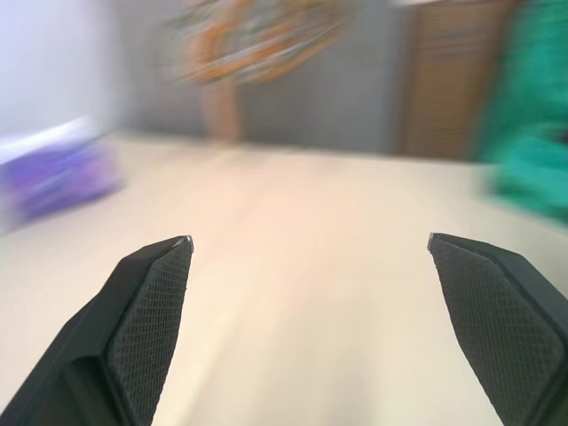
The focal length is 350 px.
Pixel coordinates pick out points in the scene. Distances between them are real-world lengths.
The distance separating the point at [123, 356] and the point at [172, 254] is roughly 0.03m.
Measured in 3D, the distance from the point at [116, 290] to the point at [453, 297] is 0.08m.
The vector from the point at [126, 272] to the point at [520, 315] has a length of 0.08m.
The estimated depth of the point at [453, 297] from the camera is 0.09m.
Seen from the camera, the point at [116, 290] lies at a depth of 0.07m.
